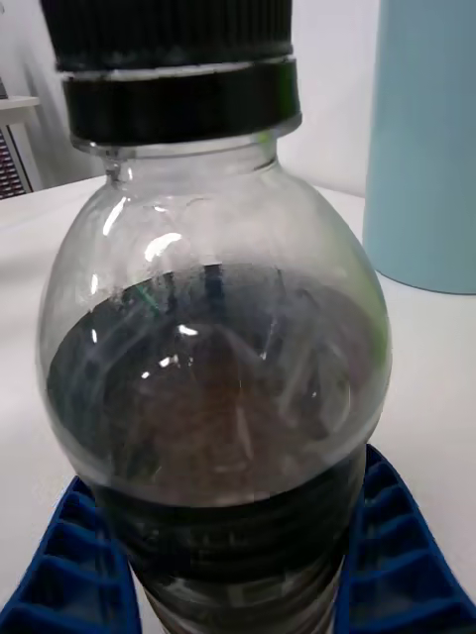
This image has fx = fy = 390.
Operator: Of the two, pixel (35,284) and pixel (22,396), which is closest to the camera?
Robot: Pixel (22,396)
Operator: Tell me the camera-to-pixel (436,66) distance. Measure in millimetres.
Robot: 243 millimeters
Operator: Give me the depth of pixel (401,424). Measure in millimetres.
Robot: 211 millimeters
